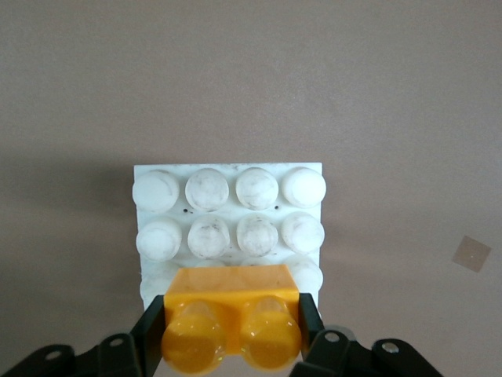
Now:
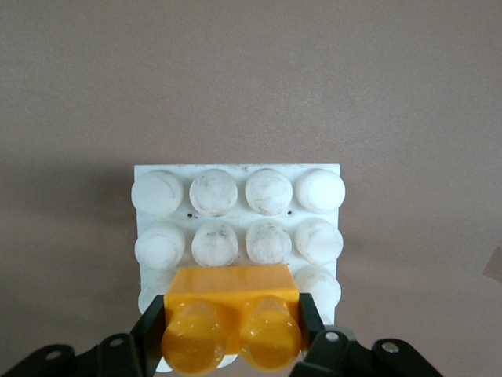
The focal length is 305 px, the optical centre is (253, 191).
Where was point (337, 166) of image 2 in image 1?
[319, 164]
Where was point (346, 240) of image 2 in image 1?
[327, 232]
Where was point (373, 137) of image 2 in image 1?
[352, 137]
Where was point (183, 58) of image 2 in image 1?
[178, 66]
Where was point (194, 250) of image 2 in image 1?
[190, 242]
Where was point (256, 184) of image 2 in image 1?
[245, 182]
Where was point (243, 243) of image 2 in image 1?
[234, 235]
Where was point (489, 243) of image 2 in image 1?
[457, 232]
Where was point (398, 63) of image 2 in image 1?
[375, 70]
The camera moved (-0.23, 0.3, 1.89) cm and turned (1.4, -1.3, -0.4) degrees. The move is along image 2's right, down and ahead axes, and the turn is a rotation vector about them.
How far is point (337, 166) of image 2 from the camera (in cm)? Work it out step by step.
Match in image 1: (319, 164)
Lens distortion: small
With the camera's turn undone = (319, 164) rotated by (-1.4, 1.3, 0.4) degrees = (326, 172)
Shift in x = 326 - 337 = -11 px
Pixels from centre = 326 - 253 = 73 px
Depth = (focal length * move right - pixels from centre * move ahead) / shift = (305 * (-0.23) - 73 * 1.89) / (-11) = (-70.15 - 137.97) / (-11) = -208.12 / (-11) = 18.9 cm
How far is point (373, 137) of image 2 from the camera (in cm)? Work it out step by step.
Match in image 1: (352, 137)
Lens distortion: small
With the camera's turn undone = (352, 137) rotated by (-1.4, 1.3, 0.4) degrees = (360, 145)
Shift in x = 360 - 373 = -13 px
Pixels from centre = 360 - 253 = 107 px
Depth = (focal length * move right - pixels from centre * move ahead) / shift = (305 * (-0.23) - 107 * 1.89) / (-13) = (-70.15 - 202.23) / (-13) = -272.38 / (-13) = 21.0 cm
